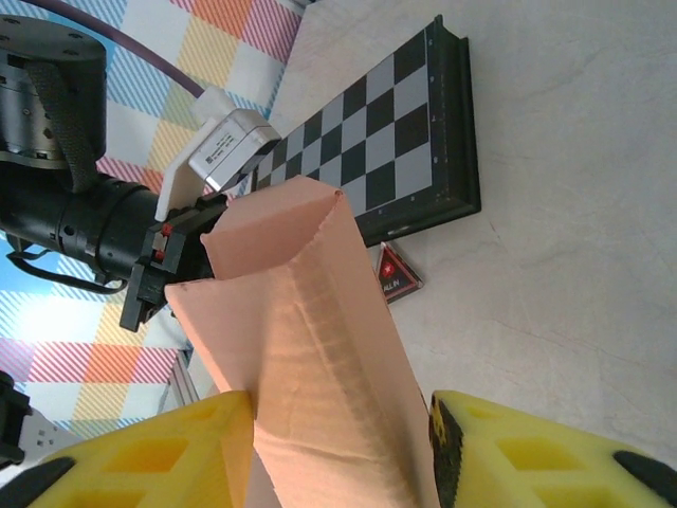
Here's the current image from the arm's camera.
### How far does the box at (308, 319) lie from the point of view of this shot? I need it in millimeters. No need to be exact.
74 millimeters.

### please estimate depth for the spot at (559, 86)
I need it in millimeters. No need to be exact.
311 millimeters.

### How far is the spot at (244, 370) from me, looking through this camera? I need it in millimeters. No need to be exact.
86 millimeters.

### What depth does the camera see the spot at (46, 483) at? I need it in millimeters. No need to be exact.
58 millimeters.

